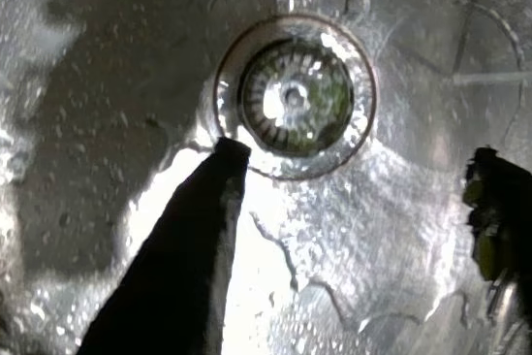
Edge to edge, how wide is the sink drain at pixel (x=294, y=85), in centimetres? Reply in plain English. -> The estimated width of the sink drain at pixel (x=294, y=85) is 11.8 cm.
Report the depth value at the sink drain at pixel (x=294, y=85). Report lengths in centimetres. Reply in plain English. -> The sink drain at pixel (x=294, y=85) is at a depth of 46.1 cm.
